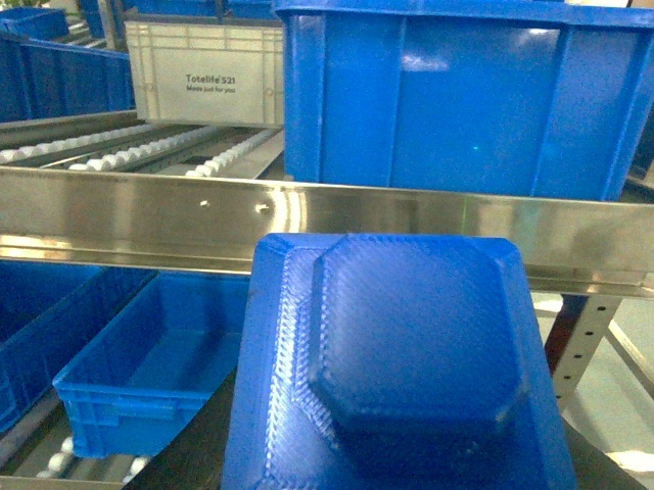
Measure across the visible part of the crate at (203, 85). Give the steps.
True size ≈ 21.7 cm
Edges: (202, 122), (206, 24)
Apparent size = √((206 - 202)² + (122 - 24)²) = 98 px
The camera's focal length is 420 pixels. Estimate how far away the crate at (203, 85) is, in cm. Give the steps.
Distance from the camera = focal length · true size / apparent size = 420 · 21.7 / 98 = 93.0 cm
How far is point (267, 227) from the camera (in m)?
0.400
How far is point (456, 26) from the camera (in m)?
0.335
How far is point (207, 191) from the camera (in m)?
0.389
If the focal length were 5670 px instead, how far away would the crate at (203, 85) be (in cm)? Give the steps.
Distance from the camera = focal length · true size / apparent size = 5670 · 21.7 / 98 = 1255.5 cm
